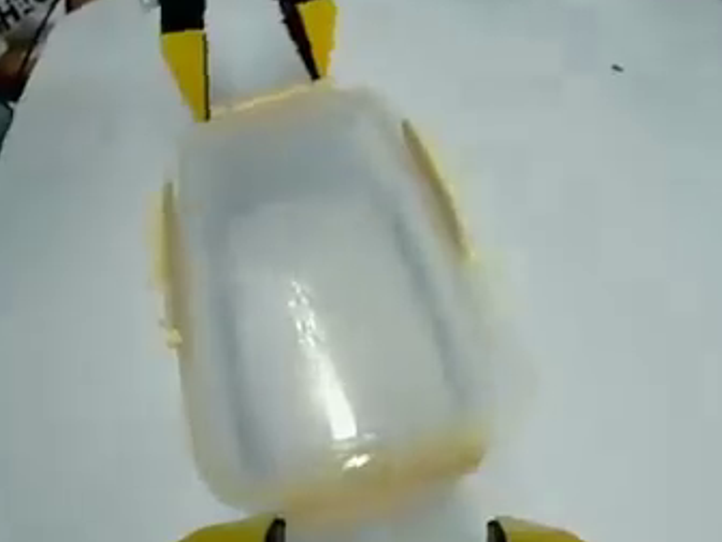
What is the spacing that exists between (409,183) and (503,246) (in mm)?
69

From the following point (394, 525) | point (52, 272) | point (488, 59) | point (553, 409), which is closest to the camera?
point (394, 525)

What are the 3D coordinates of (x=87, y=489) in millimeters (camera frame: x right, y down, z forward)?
(-143, 108, 185)

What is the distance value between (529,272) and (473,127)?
0.392ft

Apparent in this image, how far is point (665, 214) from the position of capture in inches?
10.29

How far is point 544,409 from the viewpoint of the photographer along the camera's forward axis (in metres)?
0.198

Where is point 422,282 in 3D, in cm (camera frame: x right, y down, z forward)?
(3.2, 0.6, 23.7)

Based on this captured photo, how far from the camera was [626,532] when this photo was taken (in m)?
0.161

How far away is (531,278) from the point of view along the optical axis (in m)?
0.236

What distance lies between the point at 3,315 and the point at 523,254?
0.339 meters

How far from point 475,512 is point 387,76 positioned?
30.7 cm

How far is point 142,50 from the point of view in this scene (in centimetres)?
40.0

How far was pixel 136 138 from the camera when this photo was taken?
31.8cm

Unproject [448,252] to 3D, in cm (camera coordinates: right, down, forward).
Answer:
(4.7, -1.0, 24.7)

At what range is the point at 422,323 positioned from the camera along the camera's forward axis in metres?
0.225

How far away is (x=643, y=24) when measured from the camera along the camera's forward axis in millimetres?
433

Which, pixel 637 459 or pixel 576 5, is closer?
pixel 637 459

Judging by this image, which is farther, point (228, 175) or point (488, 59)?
point (488, 59)

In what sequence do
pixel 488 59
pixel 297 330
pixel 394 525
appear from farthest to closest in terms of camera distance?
pixel 488 59
pixel 297 330
pixel 394 525

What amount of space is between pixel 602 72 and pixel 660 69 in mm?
93

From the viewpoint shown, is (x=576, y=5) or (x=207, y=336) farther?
(x=576, y=5)

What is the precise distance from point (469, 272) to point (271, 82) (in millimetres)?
222

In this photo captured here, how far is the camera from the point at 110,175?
299 millimetres
